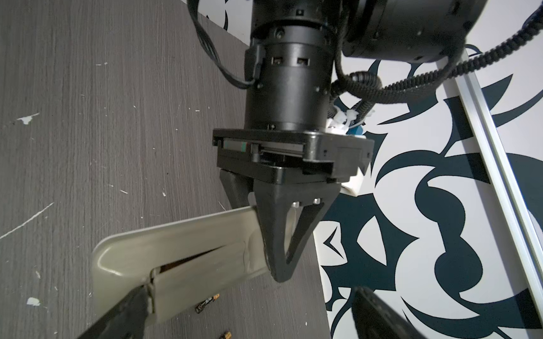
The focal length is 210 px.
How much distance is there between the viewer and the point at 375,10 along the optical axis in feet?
0.403

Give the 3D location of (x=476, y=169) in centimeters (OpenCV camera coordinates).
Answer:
(42.6, 0.1, 49.0)

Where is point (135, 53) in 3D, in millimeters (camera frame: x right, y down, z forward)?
(-238, -189, 354)

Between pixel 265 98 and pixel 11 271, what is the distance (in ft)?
0.992

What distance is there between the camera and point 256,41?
13.4 cm

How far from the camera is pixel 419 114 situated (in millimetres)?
558

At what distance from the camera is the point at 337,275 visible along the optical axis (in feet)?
2.077

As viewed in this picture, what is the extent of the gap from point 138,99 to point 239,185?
0.294 meters

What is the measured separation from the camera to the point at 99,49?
311 mm

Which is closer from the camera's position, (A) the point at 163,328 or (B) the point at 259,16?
(B) the point at 259,16

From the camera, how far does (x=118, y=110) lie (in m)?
0.309

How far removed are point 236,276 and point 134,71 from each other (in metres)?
0.370

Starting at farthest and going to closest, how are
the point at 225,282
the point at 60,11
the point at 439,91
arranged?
1. the point at 439,91
2. the point at 60,11
3. the point at 225,282

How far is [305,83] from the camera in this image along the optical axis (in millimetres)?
127

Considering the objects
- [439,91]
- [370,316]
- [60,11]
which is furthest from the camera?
[439,91]

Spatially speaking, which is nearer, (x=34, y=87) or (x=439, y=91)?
(x=34, y=87)

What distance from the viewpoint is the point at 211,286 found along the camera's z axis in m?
0.118

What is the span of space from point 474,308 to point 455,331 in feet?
0.203

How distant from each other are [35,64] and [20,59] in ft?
0.045

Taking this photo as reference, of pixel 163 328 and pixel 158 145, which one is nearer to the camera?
pixel 163 328

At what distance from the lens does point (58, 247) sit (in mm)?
221

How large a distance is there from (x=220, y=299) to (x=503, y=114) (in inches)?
25.13

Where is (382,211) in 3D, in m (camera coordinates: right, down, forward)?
(0.286, 0.105, 0.584)
